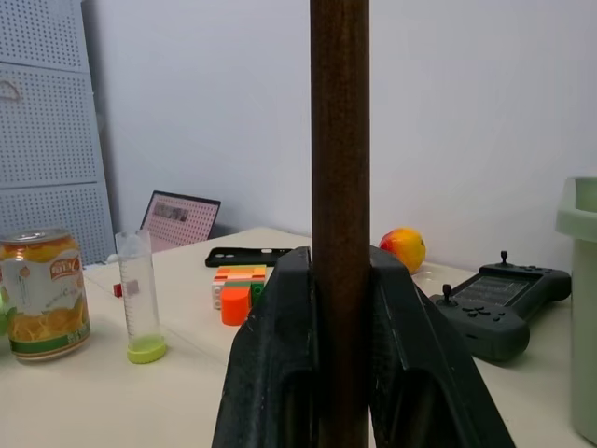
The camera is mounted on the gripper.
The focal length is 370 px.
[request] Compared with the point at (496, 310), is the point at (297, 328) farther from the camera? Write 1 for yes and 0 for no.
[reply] 0
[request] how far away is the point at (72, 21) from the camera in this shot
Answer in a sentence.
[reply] Along the camera's viewing axis, the point at (72, 21) is 47.2 inches out.
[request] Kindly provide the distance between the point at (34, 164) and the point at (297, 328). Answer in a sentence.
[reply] The point at (34, 164) and the point at (297, 328) are 55.5 inches apart.
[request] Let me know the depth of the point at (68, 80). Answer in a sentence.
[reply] The point at (68, 80) sits 47.7 inches from the camera.
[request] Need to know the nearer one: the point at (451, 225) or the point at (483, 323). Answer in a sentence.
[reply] The point at (451, 225) and the point at (483, 323) differ in depth, and the closer of them is the point at (483, 323).
